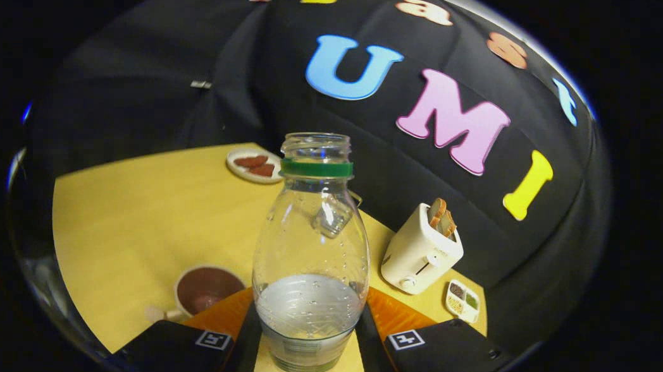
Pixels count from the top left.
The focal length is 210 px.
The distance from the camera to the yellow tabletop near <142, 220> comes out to 0.264 meters.
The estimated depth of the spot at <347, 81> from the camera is 0.643 meters.
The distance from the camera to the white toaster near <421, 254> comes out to 0.336 meters.
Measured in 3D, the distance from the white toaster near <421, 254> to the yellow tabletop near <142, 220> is 0.534 meters.
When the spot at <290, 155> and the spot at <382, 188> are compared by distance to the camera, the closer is the spot at <290, 155>.
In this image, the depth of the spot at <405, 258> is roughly 0.356 meters.
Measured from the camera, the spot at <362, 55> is 0.597 meters away.
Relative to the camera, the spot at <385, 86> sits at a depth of 0.603 meters.
